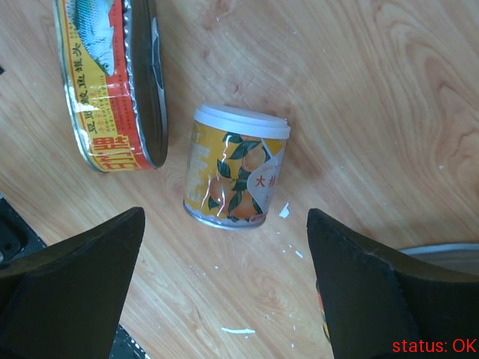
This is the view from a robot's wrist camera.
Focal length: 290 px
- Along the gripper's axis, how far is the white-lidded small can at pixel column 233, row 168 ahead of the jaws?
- Approximately 4.0 centimeters
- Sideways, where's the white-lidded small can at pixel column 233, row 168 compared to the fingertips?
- 0.4 centimeters right
